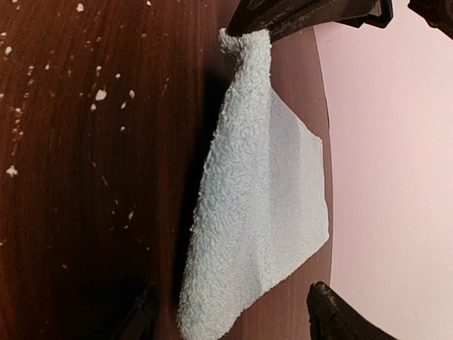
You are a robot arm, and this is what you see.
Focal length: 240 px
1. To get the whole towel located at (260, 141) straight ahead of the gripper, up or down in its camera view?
Up
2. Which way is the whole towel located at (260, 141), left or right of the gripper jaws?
Right
